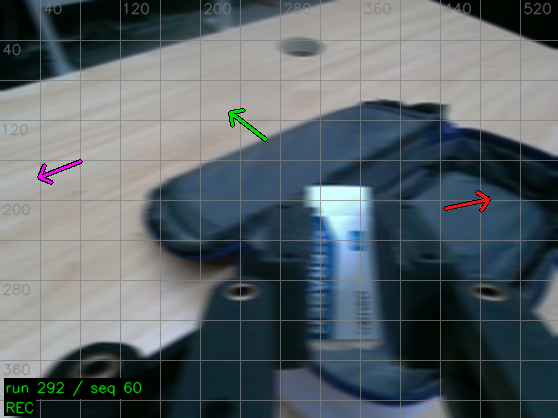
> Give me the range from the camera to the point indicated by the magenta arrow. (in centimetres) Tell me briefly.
About 30.1 cm.
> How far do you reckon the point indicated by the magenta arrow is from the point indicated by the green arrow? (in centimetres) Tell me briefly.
Roughly 15.8 cm.
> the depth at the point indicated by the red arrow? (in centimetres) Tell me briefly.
27.0 cm or so.
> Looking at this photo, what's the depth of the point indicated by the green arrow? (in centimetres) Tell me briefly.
Looks like 35.8 cm.
